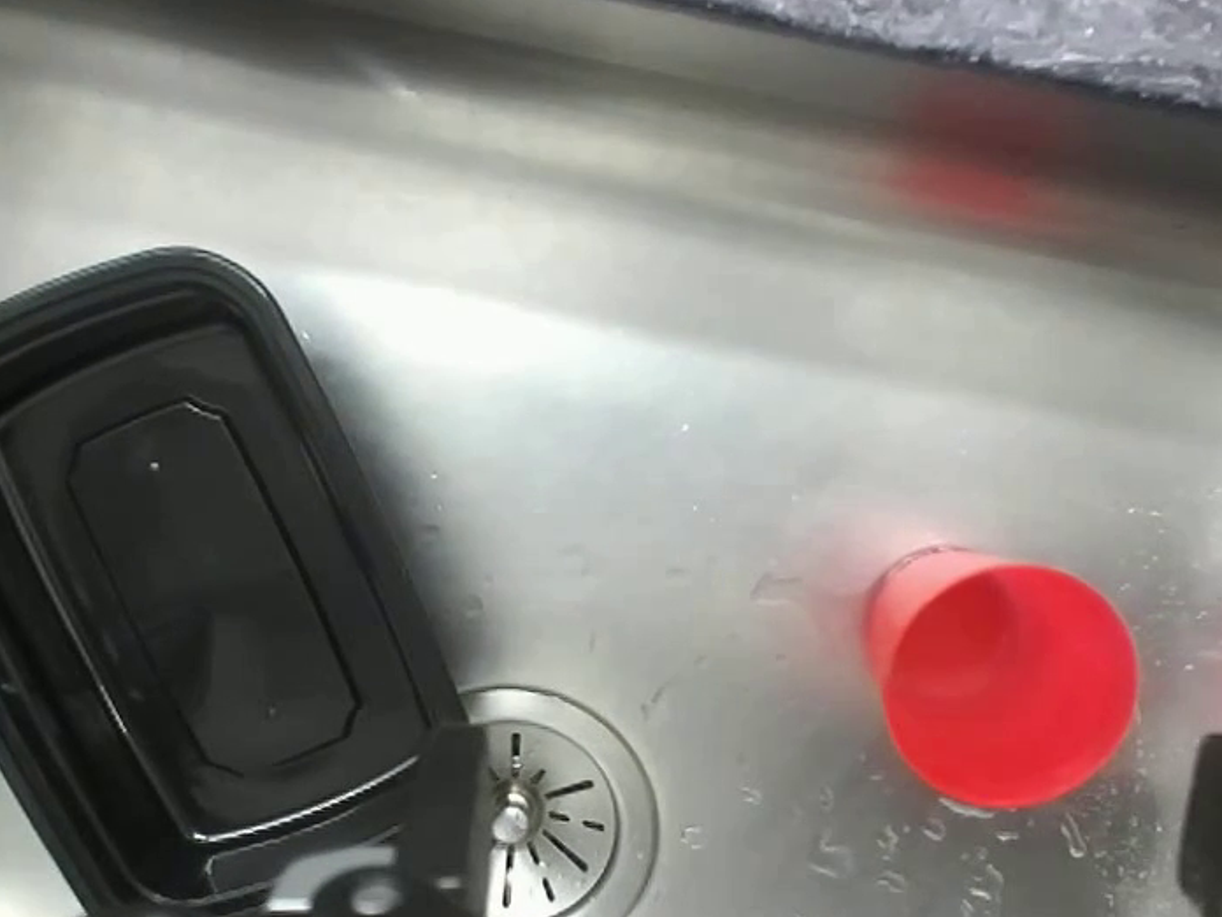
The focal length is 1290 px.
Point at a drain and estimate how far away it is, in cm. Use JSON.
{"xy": [548, 823], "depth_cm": 48.2}
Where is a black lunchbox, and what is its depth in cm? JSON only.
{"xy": [206, 578], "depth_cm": 45.7}
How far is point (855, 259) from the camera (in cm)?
42.9
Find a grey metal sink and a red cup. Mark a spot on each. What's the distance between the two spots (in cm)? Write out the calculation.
Grey metal sink: pixel (627, 420), depth ≈ 44.4 cm
Red cup: pixel (1005, 682), depth ≈ 40.9 cm
Gap in the image plane ≈ 14.8 cm
Depth gap = 44.4 - 40.9 = 3.5 cm
Total distance = √(gap in the image plane² + depth gap²) = √(14.8² + 3.5²) = 15.2 cm
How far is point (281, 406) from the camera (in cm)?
44.1
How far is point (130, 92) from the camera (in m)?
0.421
